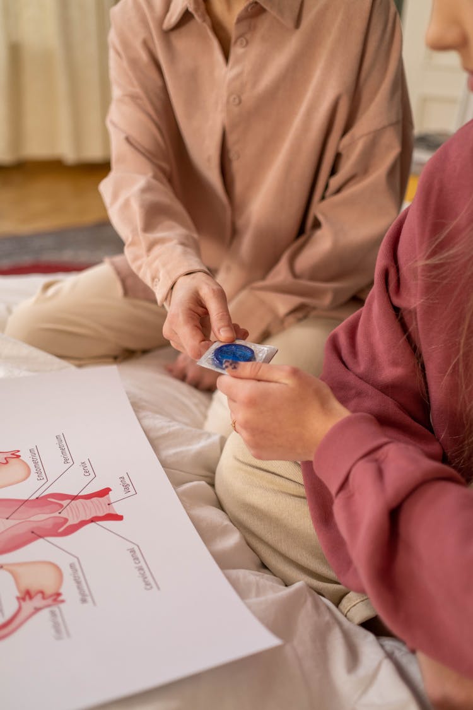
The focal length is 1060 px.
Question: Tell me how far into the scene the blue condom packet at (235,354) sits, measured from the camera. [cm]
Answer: 92.5 cm

